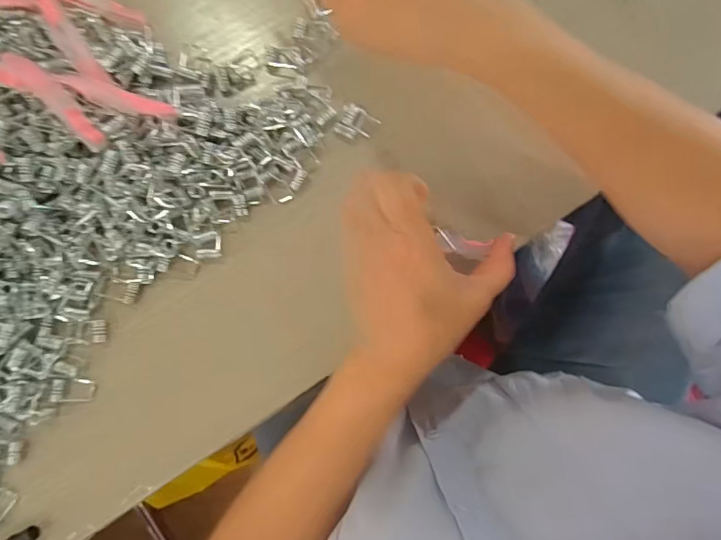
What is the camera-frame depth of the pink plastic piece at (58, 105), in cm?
27.0
